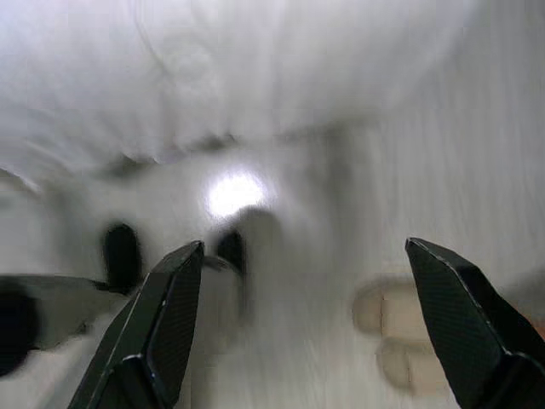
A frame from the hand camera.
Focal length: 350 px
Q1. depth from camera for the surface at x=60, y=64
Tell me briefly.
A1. 23.8cm from the camera.

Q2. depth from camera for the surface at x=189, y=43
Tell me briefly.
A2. 24.3cm from the camera.

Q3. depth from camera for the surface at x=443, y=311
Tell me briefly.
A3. 9.2cm from the camera.

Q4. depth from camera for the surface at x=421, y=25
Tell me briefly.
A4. 25.8cm from the camera.

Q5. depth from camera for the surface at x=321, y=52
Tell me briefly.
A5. 27.3cm from the camera.

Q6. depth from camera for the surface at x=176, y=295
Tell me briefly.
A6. 8.7cm from the camera.

